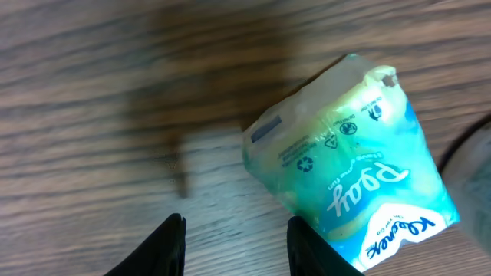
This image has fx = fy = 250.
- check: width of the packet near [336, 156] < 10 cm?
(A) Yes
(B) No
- A
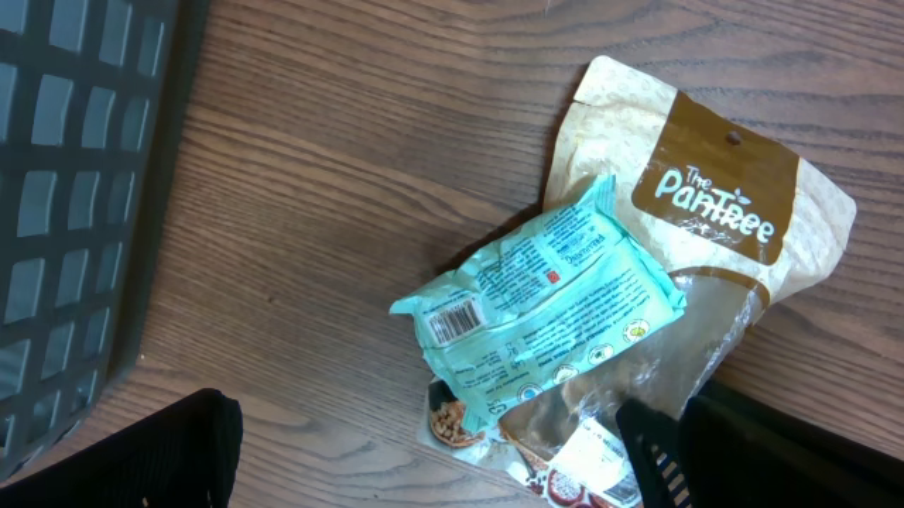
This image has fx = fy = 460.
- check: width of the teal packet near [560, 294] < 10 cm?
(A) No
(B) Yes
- B
